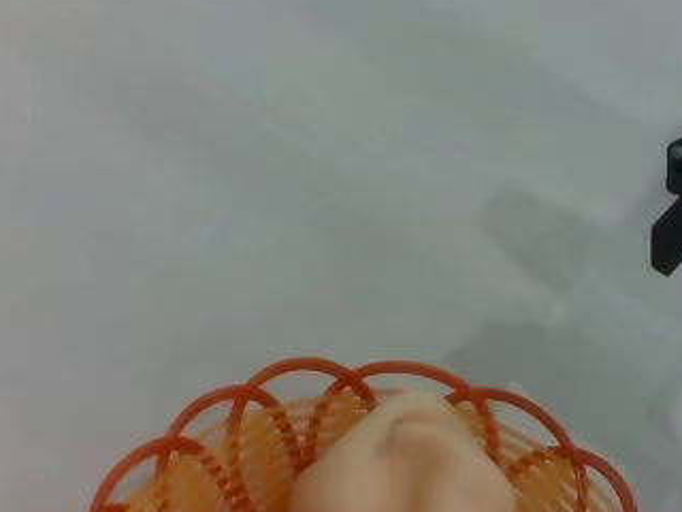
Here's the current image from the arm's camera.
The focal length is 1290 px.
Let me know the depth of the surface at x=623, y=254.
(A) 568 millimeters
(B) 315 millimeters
(A)
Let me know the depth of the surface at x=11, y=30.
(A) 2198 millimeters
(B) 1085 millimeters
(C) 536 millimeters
(C)
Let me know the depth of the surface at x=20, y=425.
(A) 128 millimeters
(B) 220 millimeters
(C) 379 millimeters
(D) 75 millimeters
(C)
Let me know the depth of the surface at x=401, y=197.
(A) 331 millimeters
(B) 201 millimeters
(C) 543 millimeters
(C)
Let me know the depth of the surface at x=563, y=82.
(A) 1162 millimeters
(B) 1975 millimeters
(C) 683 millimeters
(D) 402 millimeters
(C)
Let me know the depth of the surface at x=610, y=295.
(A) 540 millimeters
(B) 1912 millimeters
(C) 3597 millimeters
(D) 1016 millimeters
(A)
